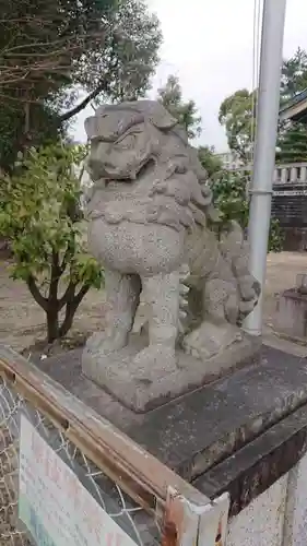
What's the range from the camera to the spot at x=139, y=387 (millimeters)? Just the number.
1998

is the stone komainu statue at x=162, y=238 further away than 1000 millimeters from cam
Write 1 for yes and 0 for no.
1

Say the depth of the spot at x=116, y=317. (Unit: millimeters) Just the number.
2165

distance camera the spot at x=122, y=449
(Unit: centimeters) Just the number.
159.5

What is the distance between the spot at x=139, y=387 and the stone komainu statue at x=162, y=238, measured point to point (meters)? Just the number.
0.478

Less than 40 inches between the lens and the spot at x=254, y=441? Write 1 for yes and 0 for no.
0

